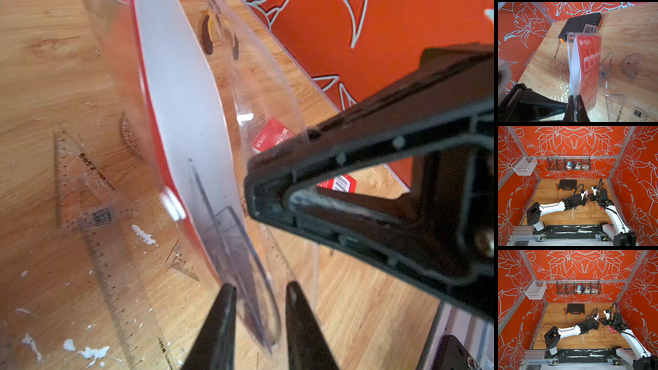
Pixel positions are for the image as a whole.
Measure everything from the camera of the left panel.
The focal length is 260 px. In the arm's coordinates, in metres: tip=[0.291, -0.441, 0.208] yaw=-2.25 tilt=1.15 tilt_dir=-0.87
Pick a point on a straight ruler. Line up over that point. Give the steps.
Straight ruler: at (120, 296)
Going straight down, the gripper lands at: (179, 331)
Gap right in the picture ≈ -0.055 m
Gap up in the picture ≈ 0.024 m
Picture right, in the arm's axes = (cos(yaw), sin(yaw)) = (cos(-2.25), sin(-2.25)) = (-0.628, -0.778)
Picture up, in the arm's axes = (-sin(yaw), cos(yaw)) = (0.778, -0.628)
Move = gap right × picture right + gap up × picture up = -0.055 × (-0.628, -0.778) + 0.024 × (0.778, -0.628) = (0.053, 0.028) m
New position = tip + move = (0.291, -0.441) + (0.053, 0.028) = (0.344, -0.413) m
Length of the move = √(0.053² + 0.028²) = 0.060 m
Already lined up (within 0.02 m)? 0.060 ≥ 0.02, so no
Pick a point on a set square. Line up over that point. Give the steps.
Set square: at (75, 180)
Going straight down, the gripper lands at: (179, 331)
Gap right in the picture ≈ -0.124 m
Gap up in the picture ≈ 0.117 m
Picture right, in the arm's axes = (cos(yaw), sin(yaw)) = (cos(-2.25), sin(-2.25)) = (-0.628, -0.778)
Picture up, in the arm's axes = (-sin(yaw), cos(yaw)) = (0.778, -0.628)
Move = gap right × picture right + gap up × picture up = -0.124 × (-0.628, -0.778) + 0.117 × (0.778, -0.628) = (0.169, 0.023) m
New position = tip + move = (0.291, -0.441) + (0.169, 0.023) = (0.460, -0.418) m
Length of the move = √(0.169² + 0.023²) = 0.171 m
Already lined up (within 0.02 m)? 0.171 ≥ 0.02, so no
